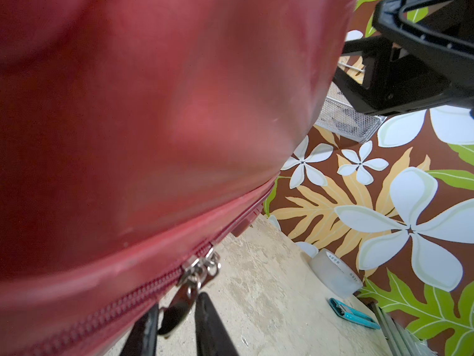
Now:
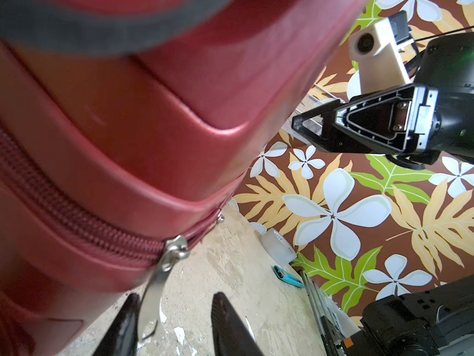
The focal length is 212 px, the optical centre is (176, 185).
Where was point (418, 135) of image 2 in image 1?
out of view
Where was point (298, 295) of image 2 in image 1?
[371, 340]
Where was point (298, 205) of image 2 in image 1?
[358, 218]
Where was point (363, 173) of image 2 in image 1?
[449, 170]
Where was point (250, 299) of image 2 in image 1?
[293, 349]
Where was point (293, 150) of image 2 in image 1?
[341, 152]
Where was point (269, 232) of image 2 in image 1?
[321, 254]
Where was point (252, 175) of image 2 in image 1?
[292, 185]
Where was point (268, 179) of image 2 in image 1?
[313, 189]
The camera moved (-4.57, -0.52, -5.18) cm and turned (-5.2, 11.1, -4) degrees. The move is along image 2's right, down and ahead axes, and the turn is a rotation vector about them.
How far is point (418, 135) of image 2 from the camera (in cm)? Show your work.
Same point in image 1: out of view, so can't triangulate
Estimated depth ≈ 22.0 cm
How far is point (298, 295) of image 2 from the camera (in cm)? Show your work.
Same point in image 1: (371, 340)
Lens distortion: small, but non-square pixels can throw off triangulation
Estimated depth ≈ 52.8 cm
